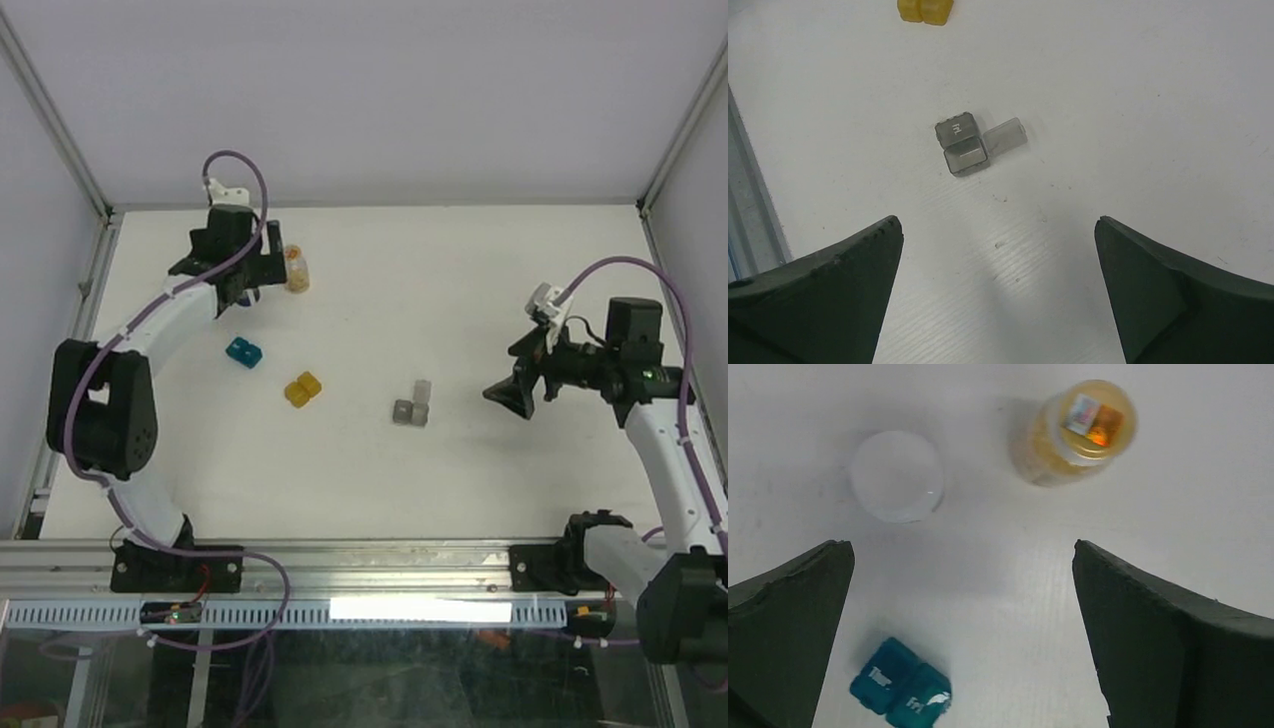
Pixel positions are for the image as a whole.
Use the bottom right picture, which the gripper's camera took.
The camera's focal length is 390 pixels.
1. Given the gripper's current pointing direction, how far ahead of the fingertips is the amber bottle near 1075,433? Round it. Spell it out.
Six centimetres
